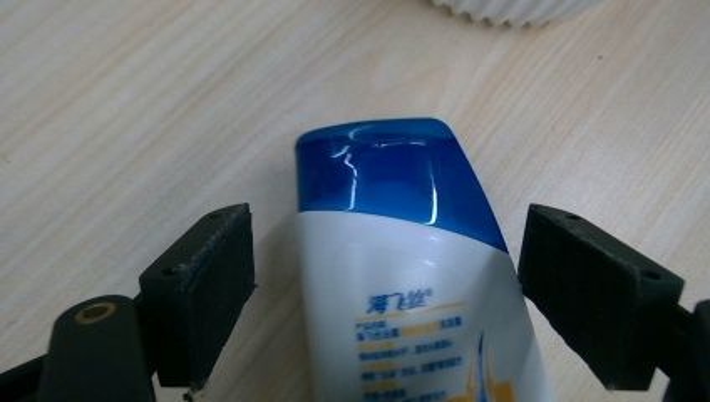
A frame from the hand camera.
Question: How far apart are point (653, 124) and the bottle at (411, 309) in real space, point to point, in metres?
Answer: Roughly 0.120 m in a straight line.

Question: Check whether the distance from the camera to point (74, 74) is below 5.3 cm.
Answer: no

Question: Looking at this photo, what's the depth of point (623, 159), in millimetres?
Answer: I'd say 127 mm.

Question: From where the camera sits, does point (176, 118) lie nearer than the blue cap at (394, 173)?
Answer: no

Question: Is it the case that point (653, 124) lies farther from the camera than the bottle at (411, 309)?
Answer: yes

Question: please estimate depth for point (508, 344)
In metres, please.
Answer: Looks like 0.083 m.

